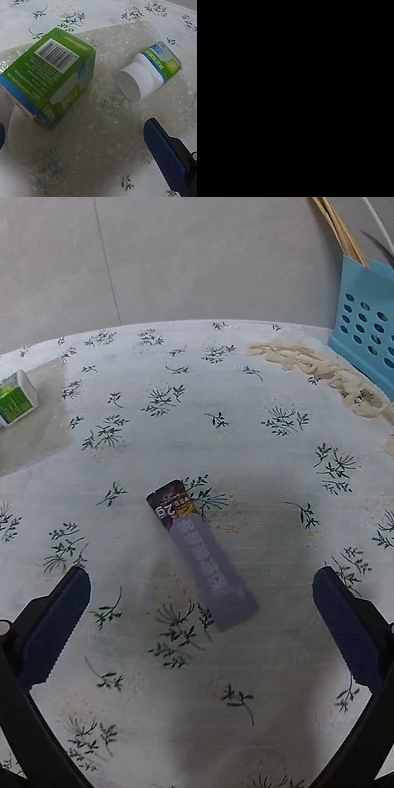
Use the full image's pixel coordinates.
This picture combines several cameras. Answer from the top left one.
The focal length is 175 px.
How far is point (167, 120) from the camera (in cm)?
17.6
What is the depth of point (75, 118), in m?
0.17
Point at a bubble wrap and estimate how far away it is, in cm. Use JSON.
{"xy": [112, 104], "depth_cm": 18.1}
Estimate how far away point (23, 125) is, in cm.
16.4
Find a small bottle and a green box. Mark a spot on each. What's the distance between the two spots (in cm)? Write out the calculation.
Small bottle: at (150, 70), depth ≈ 15.7 cm
Green box: at (47, 76), depth ≈ 13.4 cm
Gap across the image ≈ 9.5 cm
Depth gap = 15.7 - 13.4 = 2.3 cm
Straight-line distance = √(gap across the image² + depth gap²) = √(9.5² + 2.3²) = 9.8 cm
